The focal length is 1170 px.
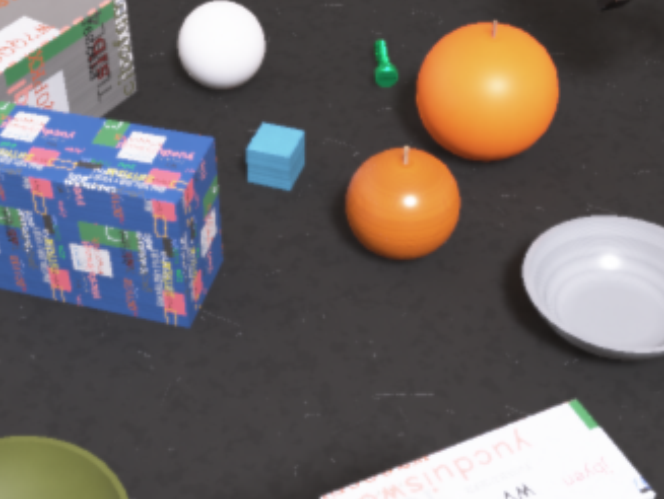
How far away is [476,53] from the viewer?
0.675 metres

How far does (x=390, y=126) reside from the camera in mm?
748

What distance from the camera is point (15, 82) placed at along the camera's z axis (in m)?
0.671

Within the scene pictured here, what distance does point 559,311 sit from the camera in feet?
2.035

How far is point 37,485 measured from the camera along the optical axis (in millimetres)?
526

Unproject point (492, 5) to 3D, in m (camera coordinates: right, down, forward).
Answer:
(0.116, -0.178, 0.858)

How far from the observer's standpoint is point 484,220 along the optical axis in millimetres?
682

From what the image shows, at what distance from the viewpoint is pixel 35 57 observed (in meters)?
0.678

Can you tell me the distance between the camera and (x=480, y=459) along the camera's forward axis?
33.8 cm

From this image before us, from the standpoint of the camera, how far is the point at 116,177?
1.869ft
